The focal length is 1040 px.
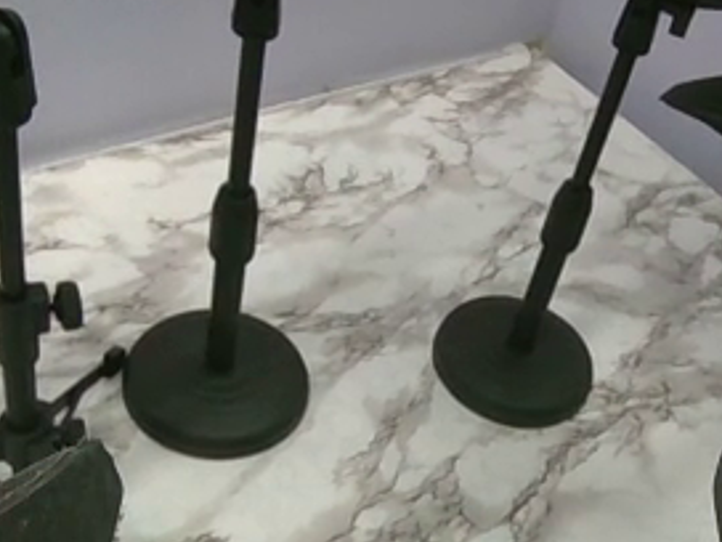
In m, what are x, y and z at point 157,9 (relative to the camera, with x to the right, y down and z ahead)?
(-0.141, -0.182, 0.762)

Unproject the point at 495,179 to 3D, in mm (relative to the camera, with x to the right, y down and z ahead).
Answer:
(111, -74, 857)

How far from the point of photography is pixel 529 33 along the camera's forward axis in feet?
3.417

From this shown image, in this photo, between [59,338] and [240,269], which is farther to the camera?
[59,338]

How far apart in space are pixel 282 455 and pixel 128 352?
0.384ft

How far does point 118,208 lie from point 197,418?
0.206 metres

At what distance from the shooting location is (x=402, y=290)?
73.6cm

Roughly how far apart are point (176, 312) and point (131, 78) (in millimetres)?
199

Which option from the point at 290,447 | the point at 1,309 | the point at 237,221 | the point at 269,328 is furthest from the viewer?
the point at 269,328

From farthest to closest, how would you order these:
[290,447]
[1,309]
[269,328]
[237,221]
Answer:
[269,328] → [290,447] → [237,221] → [1,309]

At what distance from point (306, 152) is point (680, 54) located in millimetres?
367

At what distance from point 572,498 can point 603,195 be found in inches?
12.91

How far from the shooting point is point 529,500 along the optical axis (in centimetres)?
61.5

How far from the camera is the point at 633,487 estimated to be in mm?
635

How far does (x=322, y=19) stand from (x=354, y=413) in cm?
36.5

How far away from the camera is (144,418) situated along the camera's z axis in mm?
604

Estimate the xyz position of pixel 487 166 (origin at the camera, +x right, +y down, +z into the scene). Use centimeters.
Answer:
(10.6, -8.6, 86.7)

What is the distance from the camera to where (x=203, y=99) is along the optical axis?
2.745ft

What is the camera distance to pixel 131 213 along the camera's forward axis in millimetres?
747

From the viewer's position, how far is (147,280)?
2.295 ft

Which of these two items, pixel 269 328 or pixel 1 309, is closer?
pixel 1 309

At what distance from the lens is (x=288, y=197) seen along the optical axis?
790mm
